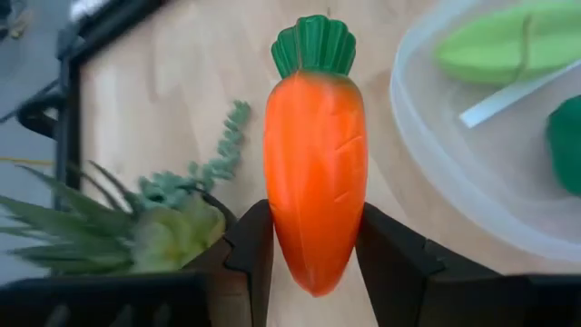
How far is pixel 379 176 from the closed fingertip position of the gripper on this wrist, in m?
0.12

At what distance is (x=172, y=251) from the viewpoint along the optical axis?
166 millimetres

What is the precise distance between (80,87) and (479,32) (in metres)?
0.49

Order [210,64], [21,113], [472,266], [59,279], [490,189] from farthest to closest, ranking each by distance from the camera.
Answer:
1. [21,113]
2. [210,64]
3. [490,189]
4. [472,266]
5. [59,279]

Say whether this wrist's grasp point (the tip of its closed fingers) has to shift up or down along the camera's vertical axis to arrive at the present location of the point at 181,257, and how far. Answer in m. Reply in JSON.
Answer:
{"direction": "down", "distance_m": 0.032}

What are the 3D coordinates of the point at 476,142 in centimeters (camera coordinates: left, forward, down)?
(-12.3, 19.5, -1.6)

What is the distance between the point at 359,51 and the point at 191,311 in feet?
0.86

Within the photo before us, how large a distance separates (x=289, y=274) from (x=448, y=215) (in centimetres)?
11.7

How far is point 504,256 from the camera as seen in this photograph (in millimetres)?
169

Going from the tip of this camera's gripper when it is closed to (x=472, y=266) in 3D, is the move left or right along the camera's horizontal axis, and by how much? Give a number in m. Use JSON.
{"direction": "right", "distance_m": 0.028}

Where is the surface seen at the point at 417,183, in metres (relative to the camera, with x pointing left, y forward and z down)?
(-0.086, 0.203, 0.011)

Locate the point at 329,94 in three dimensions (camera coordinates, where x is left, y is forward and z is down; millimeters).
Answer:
(-11, 92, -23)

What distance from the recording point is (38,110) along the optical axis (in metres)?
0.38

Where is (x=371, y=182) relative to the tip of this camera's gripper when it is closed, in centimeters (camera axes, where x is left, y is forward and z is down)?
(-4.8, 10.6, -0.8)

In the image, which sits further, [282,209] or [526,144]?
[526,144]

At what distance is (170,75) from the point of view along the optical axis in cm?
35.2

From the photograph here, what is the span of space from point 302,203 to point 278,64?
52 millimetres

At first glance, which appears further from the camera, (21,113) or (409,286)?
(21,113)

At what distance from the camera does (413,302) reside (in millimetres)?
65

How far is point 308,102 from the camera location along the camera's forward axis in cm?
9.2

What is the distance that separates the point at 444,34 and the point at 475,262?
0.18 meters

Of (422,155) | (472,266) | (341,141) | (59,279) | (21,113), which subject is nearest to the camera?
(59,279)

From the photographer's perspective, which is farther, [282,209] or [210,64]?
[210,64]

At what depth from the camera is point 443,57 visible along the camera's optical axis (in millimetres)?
194

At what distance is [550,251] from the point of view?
16.2cm

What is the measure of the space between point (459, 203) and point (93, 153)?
39.3 centimetres

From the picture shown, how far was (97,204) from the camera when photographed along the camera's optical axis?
0.17m
